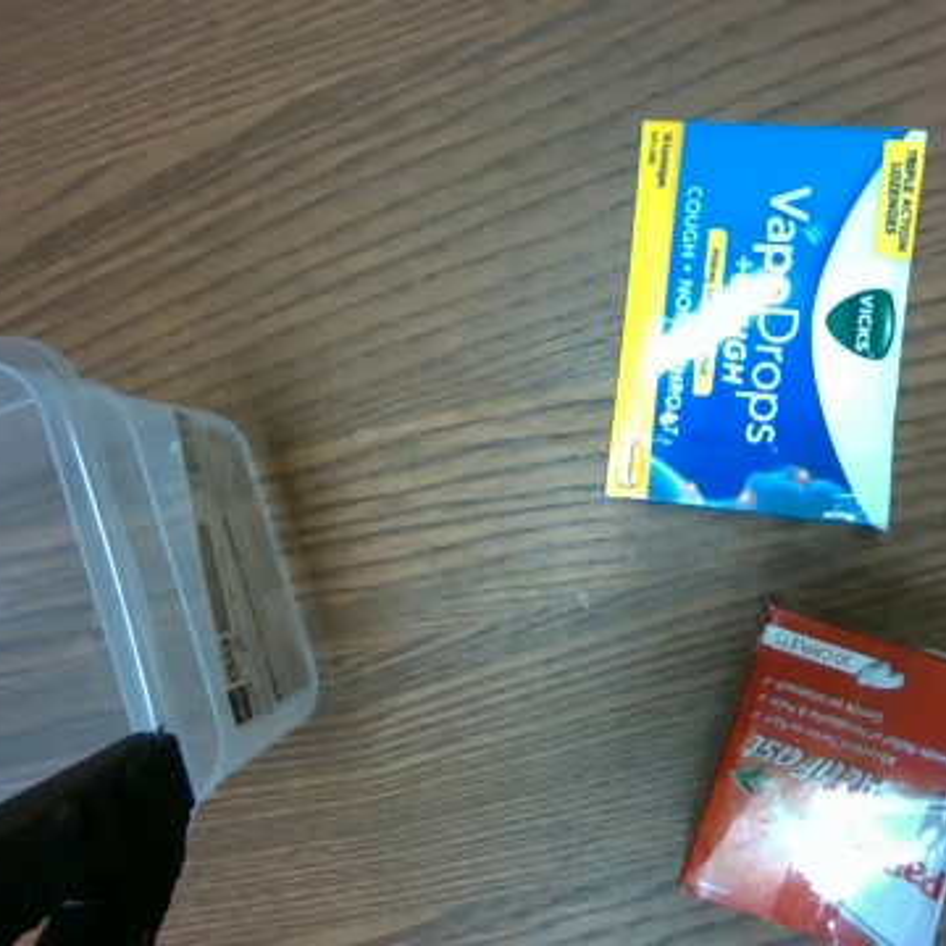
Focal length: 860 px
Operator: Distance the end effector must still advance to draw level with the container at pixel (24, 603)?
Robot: Approximately 188 millimeters.
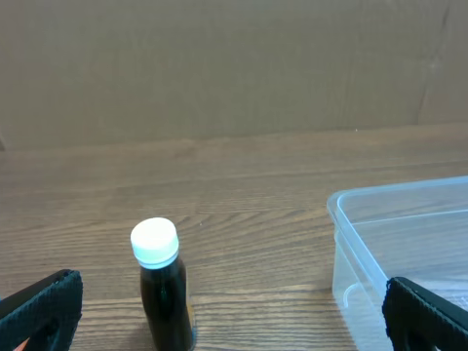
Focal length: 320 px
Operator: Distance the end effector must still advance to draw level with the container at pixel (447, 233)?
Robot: Approximately 164 millimeters.
